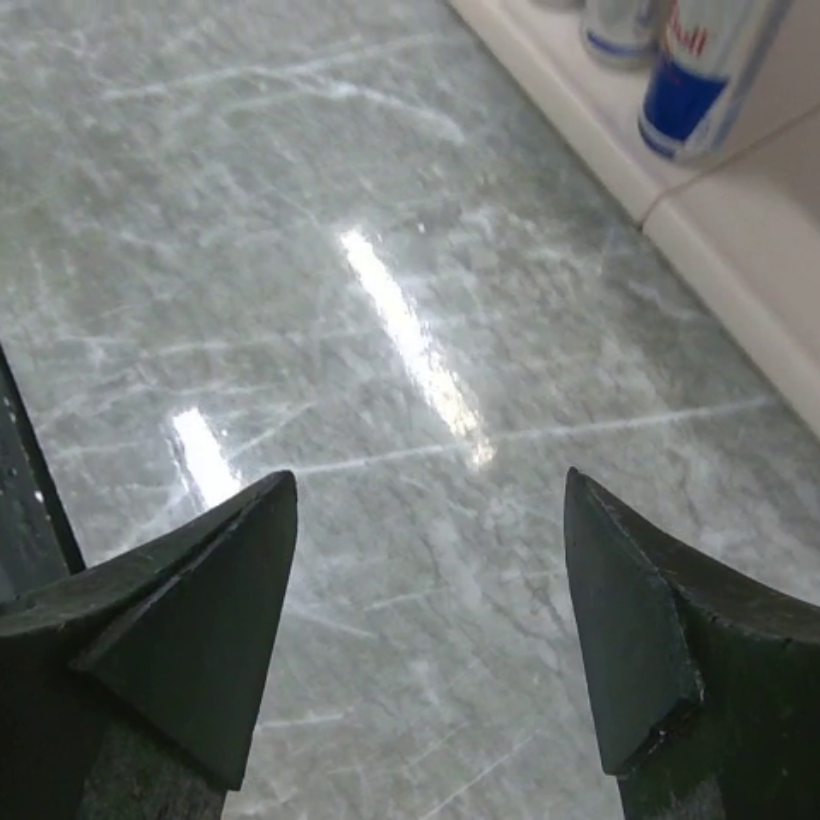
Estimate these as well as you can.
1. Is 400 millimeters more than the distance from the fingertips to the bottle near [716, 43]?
yes
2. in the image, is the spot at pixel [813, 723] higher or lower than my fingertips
lower
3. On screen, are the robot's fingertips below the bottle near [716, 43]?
yes
